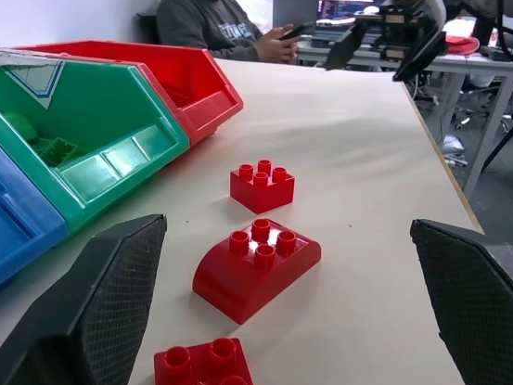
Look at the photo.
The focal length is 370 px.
Depth of the small red block located at (259,261) from the viewer?

Somewhere near 16.5 cm.

I need the width of the small red block located at (259,261).

Best guess: 3.6 cm.

Quick question, how long is the small red block located at (259,261)?

It measures roughly 5.2 cm.

